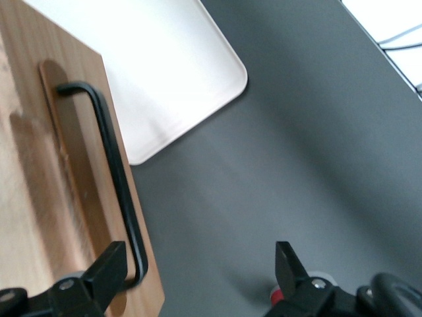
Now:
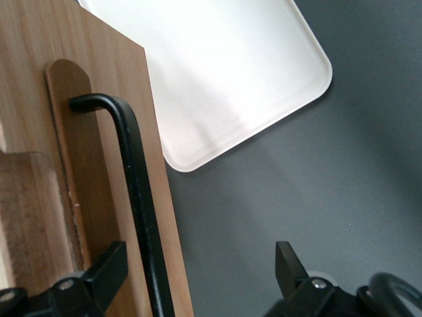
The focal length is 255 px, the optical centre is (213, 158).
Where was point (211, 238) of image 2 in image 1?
[165, 220]
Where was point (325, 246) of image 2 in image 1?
[257, 212]
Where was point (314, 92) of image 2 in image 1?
[236, 91]
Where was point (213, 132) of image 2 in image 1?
[159, 128]
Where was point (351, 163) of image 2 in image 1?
[269, 144]
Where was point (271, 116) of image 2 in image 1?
[205, 111]
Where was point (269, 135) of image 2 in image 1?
[205, 127]
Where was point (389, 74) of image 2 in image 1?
[288, 74]
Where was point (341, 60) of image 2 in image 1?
[253, 65]
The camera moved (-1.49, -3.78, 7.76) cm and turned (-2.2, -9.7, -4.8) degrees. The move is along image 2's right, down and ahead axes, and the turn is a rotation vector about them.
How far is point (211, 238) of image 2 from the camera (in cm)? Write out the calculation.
Match in image 1: (165, 220)
Lens distortion: small
Corrected for the turn = (165, 220) rotated by (2.2, 9.7, 4.8) degrees = (204, 206)
Parallax in y = 206 − 238 = -32 px
Pixels from centre = 206 − 158 = 48 px
Depth = (focal length × move down − pixels from centre × move ahead) / parallax = (255 × (-3.78) − 48 × 7.76) / (-32) = (-963.9 − 372.48) / (-32) = -1336.38 / (-32) = 41.8 cm
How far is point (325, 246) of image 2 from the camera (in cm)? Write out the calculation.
Match in image 1: (257, 212)
Lens distortion: small
Corrected for the turn = (257, 212) rotated by (2.2, 9.7, 4.8) degrees = (298, 209)
Parallax in y = 209 − 246 = -37 px
Pixels from centre = 209 − 158 = 51 px
Depth = (focal length × move down − pixels from centre × move ahead) / parallax = (255 × (-3.78) − 51 × 7.76) / (-37) = (-963.9 − 395.76) / (-37) = -1359.66 / (-37) = 36.7 cm
